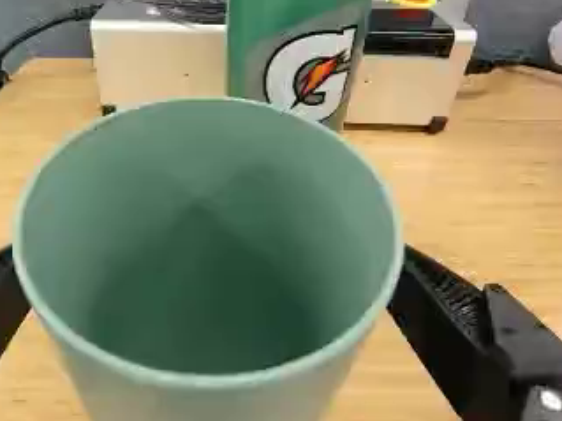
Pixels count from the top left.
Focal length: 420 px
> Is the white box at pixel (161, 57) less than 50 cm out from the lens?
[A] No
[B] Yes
B
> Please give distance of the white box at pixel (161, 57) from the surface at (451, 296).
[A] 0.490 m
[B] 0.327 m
B
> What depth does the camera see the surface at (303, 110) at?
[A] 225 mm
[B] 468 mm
A
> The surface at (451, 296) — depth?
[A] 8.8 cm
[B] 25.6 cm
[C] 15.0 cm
C
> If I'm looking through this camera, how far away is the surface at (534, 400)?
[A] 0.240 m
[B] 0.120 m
B
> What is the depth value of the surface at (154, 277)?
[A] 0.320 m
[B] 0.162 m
B
